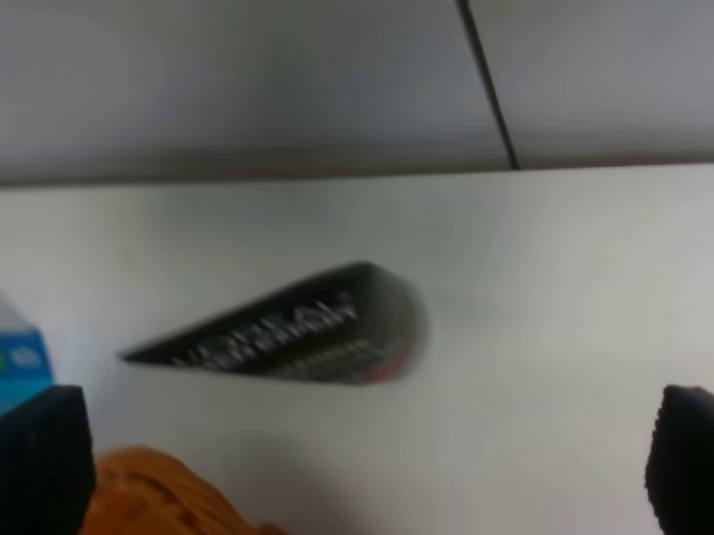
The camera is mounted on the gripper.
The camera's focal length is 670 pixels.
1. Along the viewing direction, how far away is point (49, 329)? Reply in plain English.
The distance from the camera to point (49, 329) is 35.3 cm.
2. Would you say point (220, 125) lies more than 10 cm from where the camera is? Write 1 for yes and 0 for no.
1
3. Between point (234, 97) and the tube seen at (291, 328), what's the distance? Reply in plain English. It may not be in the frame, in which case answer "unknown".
A straight line from point (234, 97) to the tube seen at (291, 328) would be 11.2 cm long.
